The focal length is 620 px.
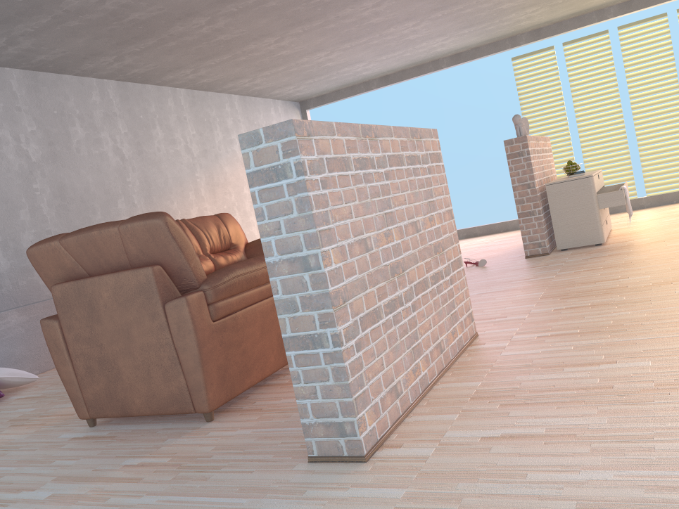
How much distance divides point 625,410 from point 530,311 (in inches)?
62.8

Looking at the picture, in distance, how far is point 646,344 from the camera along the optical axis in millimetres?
2442

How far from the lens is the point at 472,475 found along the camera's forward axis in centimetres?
167

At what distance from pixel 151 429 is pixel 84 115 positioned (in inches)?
158

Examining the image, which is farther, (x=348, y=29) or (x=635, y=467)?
(x=348, y=29)

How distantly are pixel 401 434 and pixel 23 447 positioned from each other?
1.86 m

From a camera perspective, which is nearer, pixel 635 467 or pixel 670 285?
pixel 635 467

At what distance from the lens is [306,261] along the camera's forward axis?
6.18 feet

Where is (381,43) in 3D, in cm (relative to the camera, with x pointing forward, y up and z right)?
(696, 235, 47)

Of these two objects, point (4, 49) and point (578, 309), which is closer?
point (578, 309)

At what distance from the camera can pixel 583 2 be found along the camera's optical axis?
6.98m

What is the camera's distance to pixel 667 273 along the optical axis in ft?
12.0

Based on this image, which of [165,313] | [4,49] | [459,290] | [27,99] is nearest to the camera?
[165,313]

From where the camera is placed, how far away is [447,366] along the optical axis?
267 centimetres

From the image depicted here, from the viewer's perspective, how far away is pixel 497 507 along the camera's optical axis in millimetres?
1480

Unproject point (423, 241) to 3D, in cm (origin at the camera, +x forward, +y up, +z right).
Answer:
(266, 6, 36)

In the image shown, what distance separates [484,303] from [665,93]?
5.05 m

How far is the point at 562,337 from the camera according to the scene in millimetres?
2788

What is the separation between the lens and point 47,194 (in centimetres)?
534

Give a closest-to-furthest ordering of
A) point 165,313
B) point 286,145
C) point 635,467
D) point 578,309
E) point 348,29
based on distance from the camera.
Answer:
1. point 635,467
2. point 286,145
3. point 165,313
4. point 578,309
5. point 348,29

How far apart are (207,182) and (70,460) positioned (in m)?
5.02

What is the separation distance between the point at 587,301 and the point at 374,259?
5.69 ft

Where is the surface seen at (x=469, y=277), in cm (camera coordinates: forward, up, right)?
(511, -19, 107)
